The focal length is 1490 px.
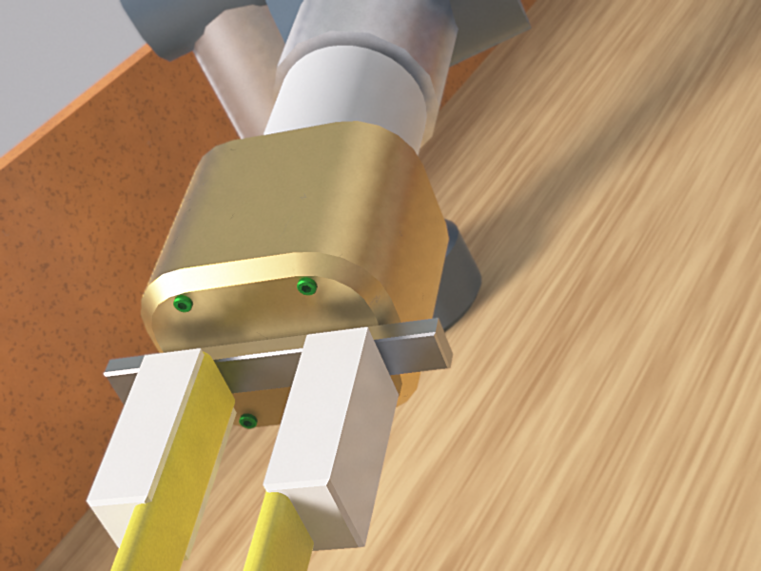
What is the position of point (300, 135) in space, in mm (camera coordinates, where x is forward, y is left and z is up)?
(403, 22, 40)

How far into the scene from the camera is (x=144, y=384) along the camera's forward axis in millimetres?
373

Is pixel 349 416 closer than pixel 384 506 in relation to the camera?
Yes

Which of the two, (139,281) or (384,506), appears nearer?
(384,506)

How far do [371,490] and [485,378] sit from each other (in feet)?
0.975

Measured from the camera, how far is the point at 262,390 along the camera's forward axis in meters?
0.394

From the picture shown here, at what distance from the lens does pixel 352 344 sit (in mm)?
358

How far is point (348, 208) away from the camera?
0.375 meters

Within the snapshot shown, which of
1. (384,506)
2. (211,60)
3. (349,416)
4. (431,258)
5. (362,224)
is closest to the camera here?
(349,416)

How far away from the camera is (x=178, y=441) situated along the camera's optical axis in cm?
35.7

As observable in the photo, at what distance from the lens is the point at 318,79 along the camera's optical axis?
0.435 metres

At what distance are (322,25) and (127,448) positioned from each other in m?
0.158

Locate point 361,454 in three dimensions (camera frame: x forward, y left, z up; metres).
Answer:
(0.346, 0.004, -0.039)

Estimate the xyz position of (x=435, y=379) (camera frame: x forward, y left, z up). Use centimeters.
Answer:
(66.4, -2.4, -4.2)

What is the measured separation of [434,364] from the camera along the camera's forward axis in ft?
1.205

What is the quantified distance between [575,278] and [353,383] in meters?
0.354

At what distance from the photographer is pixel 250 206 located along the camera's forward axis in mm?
385

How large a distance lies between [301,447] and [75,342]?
409 mm

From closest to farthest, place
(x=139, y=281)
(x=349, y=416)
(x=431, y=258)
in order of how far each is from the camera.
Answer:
(x=349, y=416) < (x=431, y=258) < (x=139, y=281)

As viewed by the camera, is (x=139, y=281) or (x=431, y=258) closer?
(x=431, y=258)

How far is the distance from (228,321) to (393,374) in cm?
4.4

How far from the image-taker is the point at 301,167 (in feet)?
1.283

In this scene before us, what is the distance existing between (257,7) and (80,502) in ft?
0.816
